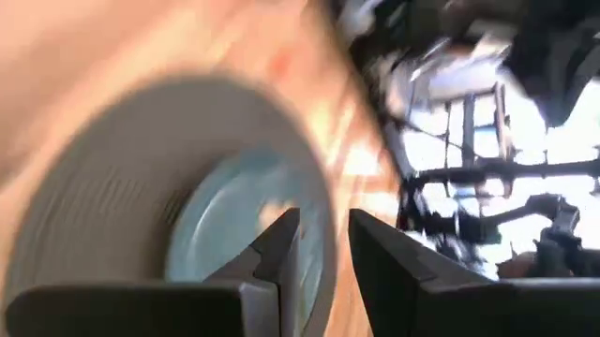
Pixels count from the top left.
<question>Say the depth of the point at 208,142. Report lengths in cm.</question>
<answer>28.7</answer>
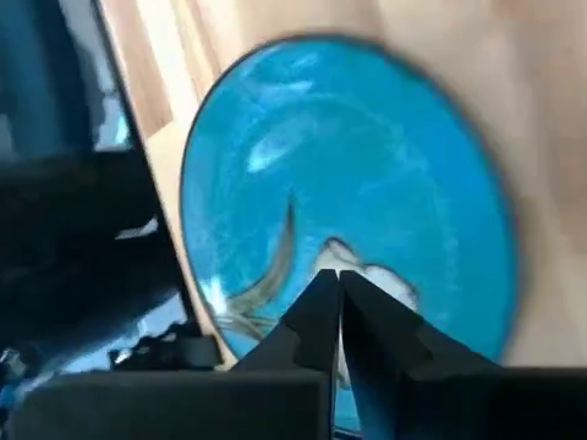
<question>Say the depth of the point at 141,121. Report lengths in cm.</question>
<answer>34.1</answer>
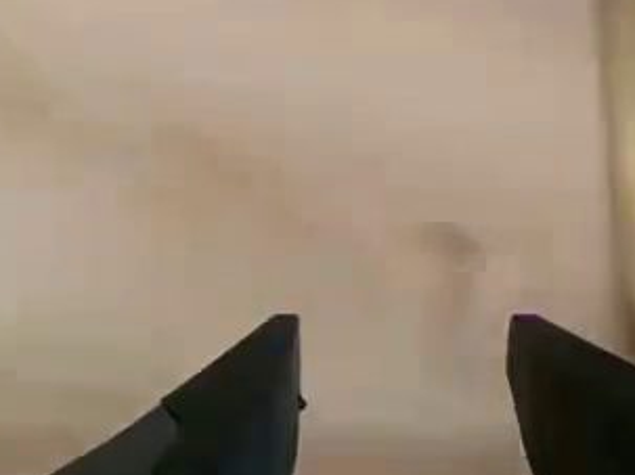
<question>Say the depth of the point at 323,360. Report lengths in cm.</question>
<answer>18.8</answer>
